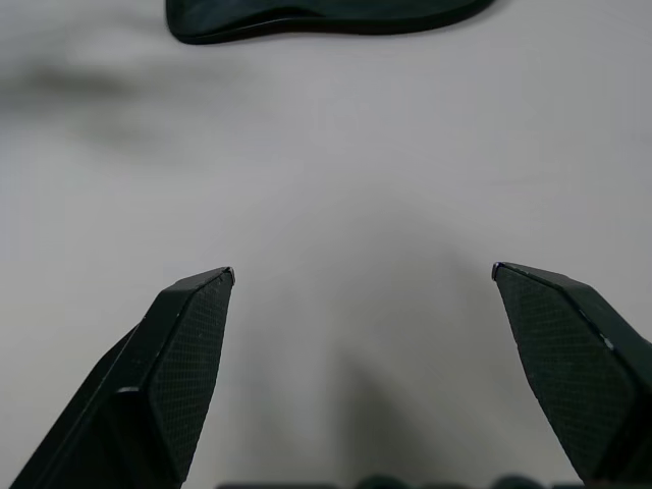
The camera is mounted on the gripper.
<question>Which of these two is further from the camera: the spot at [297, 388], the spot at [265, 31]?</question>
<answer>Of the spot at [297, 388] and the spot at [265, 31], the more distant from the viewpoint is the spot at [265, 31].</answer>
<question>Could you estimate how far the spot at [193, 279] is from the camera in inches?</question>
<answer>The camera sees the spot at [193, 279] at a depth of 3.4 inches.</answer>
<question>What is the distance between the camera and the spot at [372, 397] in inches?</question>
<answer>In this image, the depth of the spot at [372, 397] is roughly 5.1 inches.</answer>
